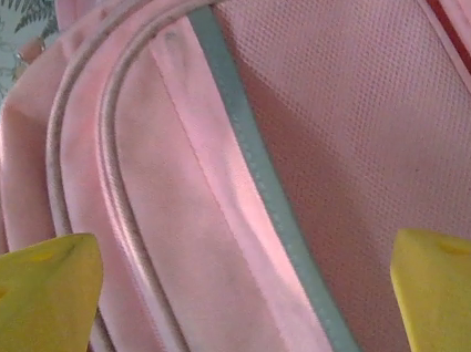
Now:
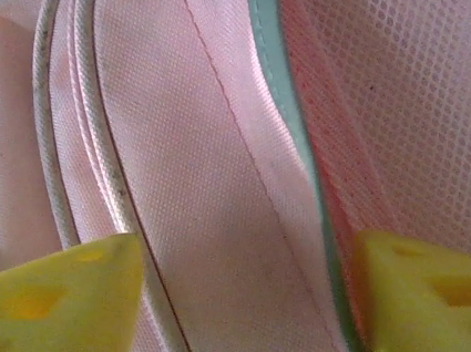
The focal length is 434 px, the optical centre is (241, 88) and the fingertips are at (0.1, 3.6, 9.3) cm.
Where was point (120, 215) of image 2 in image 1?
[135, 251]
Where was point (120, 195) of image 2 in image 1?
[133, 234]
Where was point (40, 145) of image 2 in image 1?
[52, 205]
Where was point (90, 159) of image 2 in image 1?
[108, 210]
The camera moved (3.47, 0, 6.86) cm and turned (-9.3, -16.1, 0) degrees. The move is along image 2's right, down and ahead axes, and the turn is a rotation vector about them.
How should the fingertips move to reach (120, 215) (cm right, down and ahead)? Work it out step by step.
Same point in image 1: (135, 251)
Lens distortion: small
Corrected for the turn = (135, 251) rotated by (9.3, 16.1, 0) degrees = (261, 171)
Disparity in x = 261 − 120 = 141 px
Pixels from centre = 261 − 241 = 20 px
Depth = (focal length × move right − pixels from centre × move ahead) ÷ disparity = (434 × 3.47 − 20 × 6.86) ÷ 141 = (1505.98 − 137.2) ÷ 141 = 1368.78 ÷ 141 = 9.7 cm
Right of the camera = (x − centre x) × depth ÷ focal length = (120 − 241) × 9.7 ÷ 434 = -2.7 cm
Down from the camera = (y − centre y) × depth ÷ focal length = (215 − 88) × 9.7 ÷ 434 = 2.8 cm
From the fingertips = (right, down, depth) − fingertips = (-2.7, 2.8, 9.7) − (0.1, 3.6, 9.3) = (-2.8, -0.8, 0.4) cm
Between the fingers? maybe
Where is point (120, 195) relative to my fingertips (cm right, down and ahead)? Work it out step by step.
Same point in image 1: (133, 234)
Lens distortion: small
Corrected for the turn = (133, 234) rotated by (9.3, 16.1, 0) degrees = (259, 156)
Disparity in x = 259 − 120 = 139 px
Pixels from centre = 259 − 241 = 18 px
Depth = (focal length × move right − pixels from centre × move ahead) ÷ disparity = (434 × 3.47 − 18 × 6.86) ÷ 139 = (1505.98 − 123.48) ÷ 139 = 1382.5 ÷ 139 = 9.9 cm
Right of the camera = (x − centre x) × depth ÷ focal length = (120 − 241) × 9.9 ÷ 434 = -2.8 cm
Down from the camera = (y − centre y) × depth ÷ focal length = (195 − 88) × 9.9 ÷ 434 = 2.4 cm
From the fingertips = (right, down, depth) − fingertips = (-2.8, 2.4, 9.9) − (0.1, 3.6, 9.3) = (-2.9, -1.2, 0.6) cm
Between the fingers? maybe
